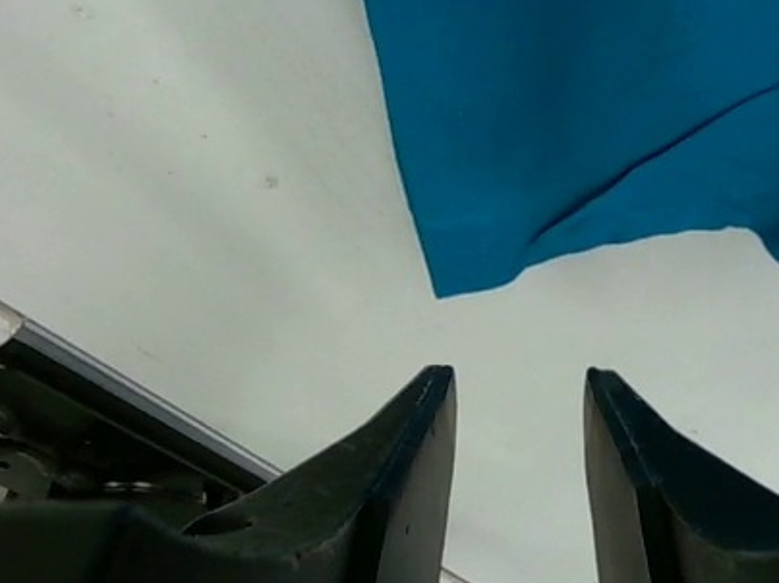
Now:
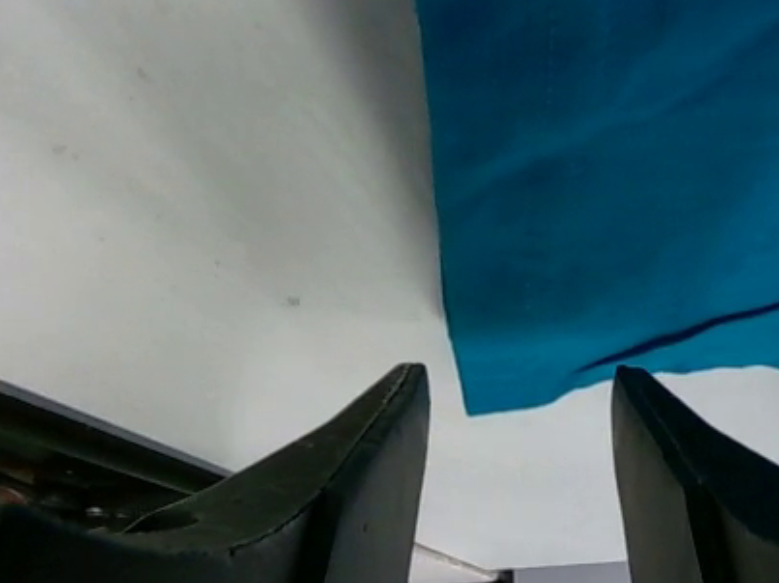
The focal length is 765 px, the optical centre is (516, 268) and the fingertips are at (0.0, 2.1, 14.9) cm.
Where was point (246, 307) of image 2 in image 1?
[233, 194]
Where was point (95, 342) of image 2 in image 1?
[108, 258]
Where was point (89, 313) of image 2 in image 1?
[102, 218]
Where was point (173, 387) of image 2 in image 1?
[180, 316]
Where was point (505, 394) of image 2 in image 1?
[468, 273]
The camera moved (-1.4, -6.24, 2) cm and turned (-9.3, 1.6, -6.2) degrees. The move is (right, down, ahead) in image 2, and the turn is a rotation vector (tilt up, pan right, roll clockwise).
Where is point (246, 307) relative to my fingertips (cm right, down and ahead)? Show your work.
In image 1: (233, 194)
Lens distortion: small
Without the rotation = (233, 194) rotated by (9.3, -1.6, 6.2) degrees = (216, 31)
Disparity in y = 31 - 307 = -276 px
Pixels from centre = 31 - 268 = -237 px
Depth = (focal length · move down - pixels from centre · move ahead) / disparity = (765 · (-6.24) - (-237) · 2) / (-276) = (-4773.6 - (-474)) / (-276) = -4299.6 / (-276) = 15.6 cm
Right of the camera = (x - centre x) · depth / focal length = (246 - 516) · 15.6 / 765 = -5.5 cm
Down from the camera = (y - centre y) · depth / focal length = (307 - 268) · 15.6 / 765 = 0.8 cm
From the fingertips = (right, down, depth) - fingertips = (-5.5, 0.8, 15.6) - (0.0, 2.1, 14.9) = (-5.5, -1.3, 0.7) cm
Between the fingers? no
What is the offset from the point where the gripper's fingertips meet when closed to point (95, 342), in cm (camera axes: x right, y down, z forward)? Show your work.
In image 1: (108, 258)
Lens distortion: small
Without the rotation = (108, 258) rotated by (9.3, -1.6, 6.2) degrees = (82, 84)
Disparity in y = 84 - 342 = -258 px
Pixels from centre = 84 - 268 = -184 px
Depth = (focal length · move down - pixels from centre · move ahead) / disparity = (765 · (-6.24) - (-184) · 2) / (-258) = (-4773.6 - (-368)) / (-258) = -4405.6 / (-258) = 17.1 cm
Right of the camera = (x - centre x) · depth / focal length = (95 - 516) · 17.1 / 765 = -9.4 cm
Down from the camera = (y - centre y) · depth / focal length = (342 - 268) · 17.1 / 765 = 1.7 cm
From the fingertips = (right, down, depth) - fingertips = (-9.4, 1.7, 17.1) - (0.0, 2.1, 14.9) = (-9.4, -0.4, 2.2) cm
Between the fingers? no
